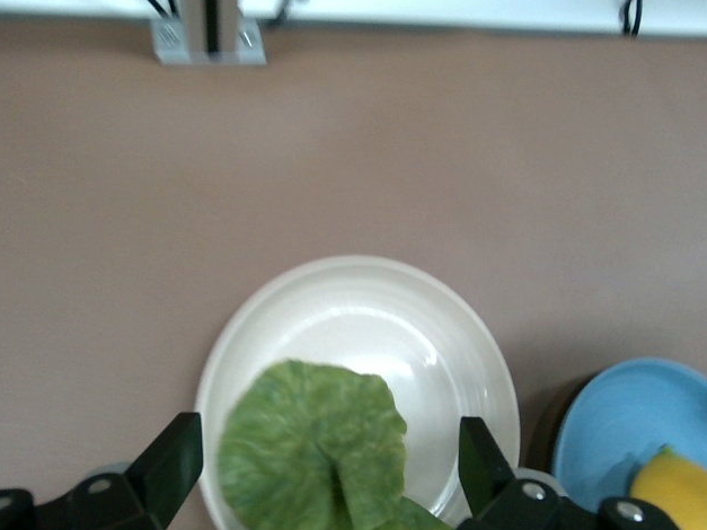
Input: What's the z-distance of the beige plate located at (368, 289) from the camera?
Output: 29.4 cm.
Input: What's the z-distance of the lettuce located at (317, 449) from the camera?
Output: 24.9 cm.
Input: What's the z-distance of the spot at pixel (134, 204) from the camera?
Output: 28.6 cm.
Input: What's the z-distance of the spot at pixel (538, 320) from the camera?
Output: 33.6 cm.
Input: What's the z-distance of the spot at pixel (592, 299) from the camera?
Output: 35.6 cm.
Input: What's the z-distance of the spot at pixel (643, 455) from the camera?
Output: 30.3 cm.
